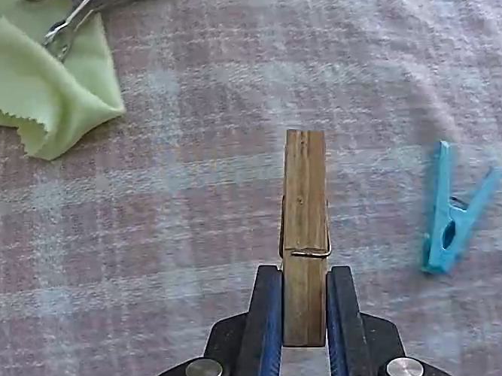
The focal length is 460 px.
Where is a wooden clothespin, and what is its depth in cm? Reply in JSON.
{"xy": [302, 213], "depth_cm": 12.2}
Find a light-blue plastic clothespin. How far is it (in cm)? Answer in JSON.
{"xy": [453, 220], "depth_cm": 18.4}
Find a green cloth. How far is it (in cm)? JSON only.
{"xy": [22, 88], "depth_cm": 16.5}
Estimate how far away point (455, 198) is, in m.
0.189
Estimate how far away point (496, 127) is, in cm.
20.4
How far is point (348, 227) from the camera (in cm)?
17.8
